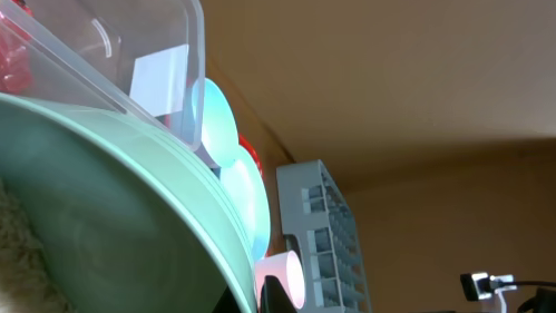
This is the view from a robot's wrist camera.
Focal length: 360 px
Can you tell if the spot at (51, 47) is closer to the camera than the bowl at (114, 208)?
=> No.
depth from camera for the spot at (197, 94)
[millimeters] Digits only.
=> 314
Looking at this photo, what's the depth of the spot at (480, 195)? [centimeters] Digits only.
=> 110.9
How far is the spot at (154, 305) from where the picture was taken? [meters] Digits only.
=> 0.124
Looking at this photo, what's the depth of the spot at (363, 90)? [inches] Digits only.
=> 29.8
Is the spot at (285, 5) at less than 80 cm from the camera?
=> Yes.
